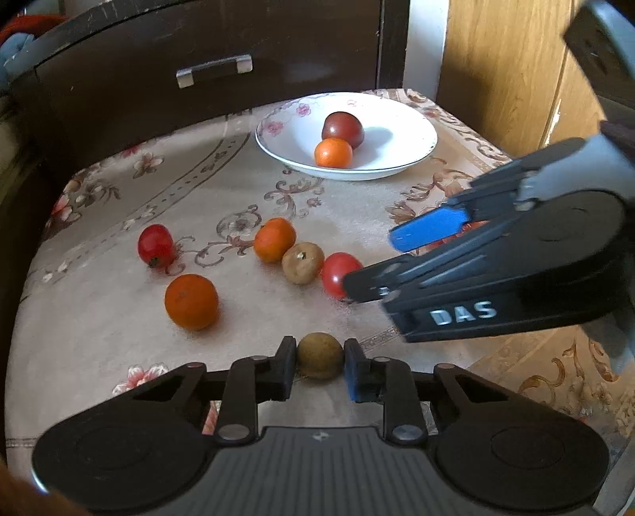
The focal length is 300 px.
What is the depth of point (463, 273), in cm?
8.3
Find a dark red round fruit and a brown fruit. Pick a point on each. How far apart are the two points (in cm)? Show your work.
Dark red round fruit: pixel (340, 124), depth: about 25.6 cm
Brown fruit: pixel (303, 262), depth: about 18.6 cm
Offset across the image: about 13.9 cm
Depth offset = 25.6 - 18.6 = 7.0 cm
Straight-line distance = sqrt(offset across the image^2 + depth offset^2) = sqrt(13.9^2 + 7.0^2) = 15.6 cm
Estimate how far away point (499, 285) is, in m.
0.067
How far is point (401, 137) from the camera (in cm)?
29.8
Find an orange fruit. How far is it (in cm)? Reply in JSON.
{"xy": [190, 300], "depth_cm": 16.4}
